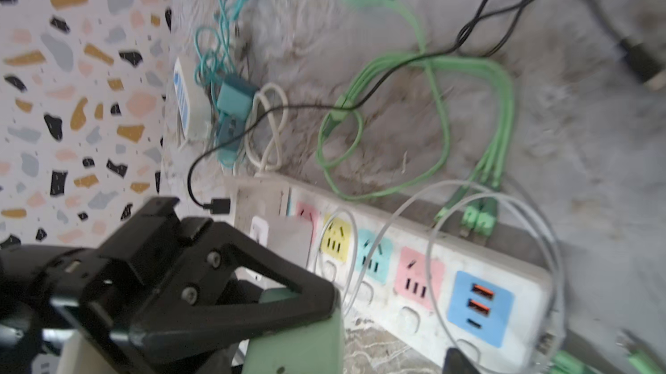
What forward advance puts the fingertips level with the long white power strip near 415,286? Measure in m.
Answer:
Close to 0.103 meters.
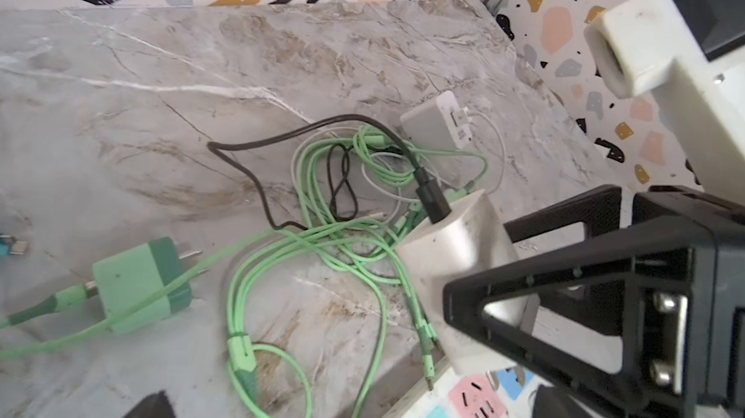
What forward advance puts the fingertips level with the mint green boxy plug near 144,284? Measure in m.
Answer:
Close to 0.125 meters.
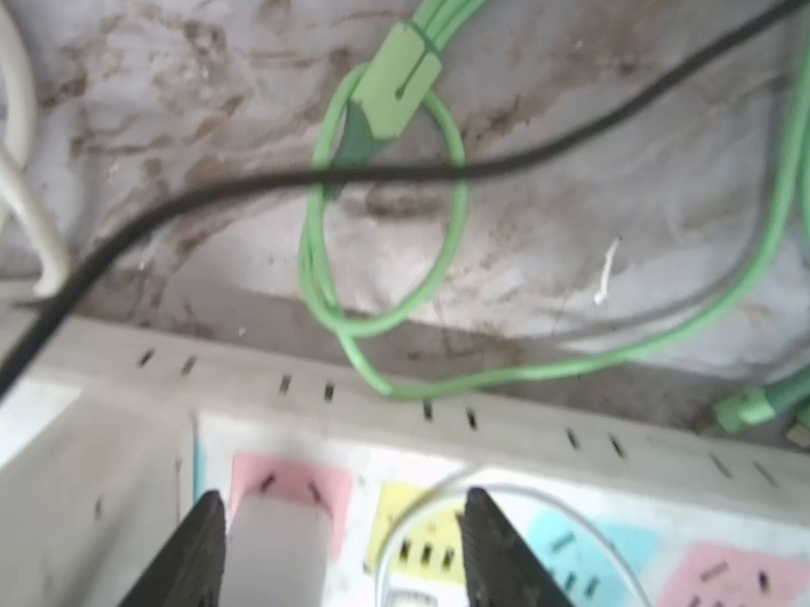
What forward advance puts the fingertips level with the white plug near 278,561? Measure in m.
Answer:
Close to 0.006 meters.
